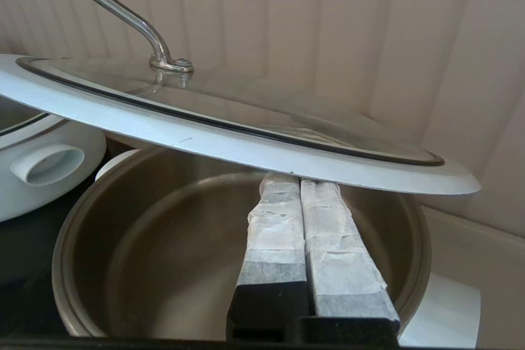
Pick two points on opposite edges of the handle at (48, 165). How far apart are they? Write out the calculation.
Real size: about 4.9 cm
Edges: (43, 147), (53, 183)
Size in pixels = sqrt((53 - 43)^2 + (183 - 147)^2) = 37 px
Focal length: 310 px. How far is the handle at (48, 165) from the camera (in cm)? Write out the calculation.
Depth = focal length * real size / size in pixels = 310 * 4.9 / 37 = 41.1 cm
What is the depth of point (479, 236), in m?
0.391
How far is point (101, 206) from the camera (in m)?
0.314
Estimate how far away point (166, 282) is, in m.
0.340
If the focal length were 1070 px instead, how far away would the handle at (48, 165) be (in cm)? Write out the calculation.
Depth = focal length * real size / size in pixels = 1070 * 4.9 / 37 = 141.7 cm
